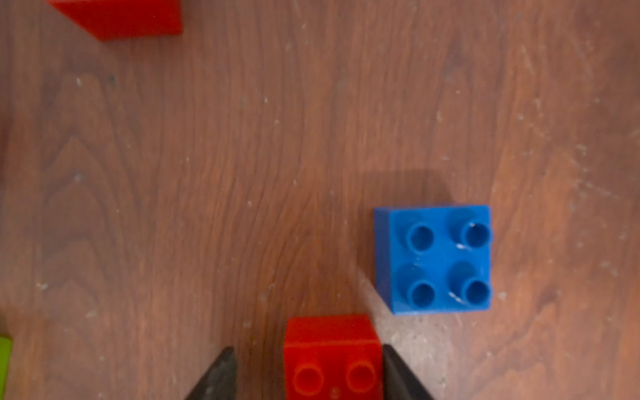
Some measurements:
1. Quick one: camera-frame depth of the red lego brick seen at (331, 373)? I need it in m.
roughly 0.080 m
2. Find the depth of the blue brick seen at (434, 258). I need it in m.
roughly 0.083 m
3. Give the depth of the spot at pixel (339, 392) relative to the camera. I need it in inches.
roughly 3.1 in
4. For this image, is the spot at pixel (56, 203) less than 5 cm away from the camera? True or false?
false
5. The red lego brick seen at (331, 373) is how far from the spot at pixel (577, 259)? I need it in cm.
roughly 10.6 cm
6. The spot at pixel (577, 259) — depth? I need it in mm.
roughly 106 mm
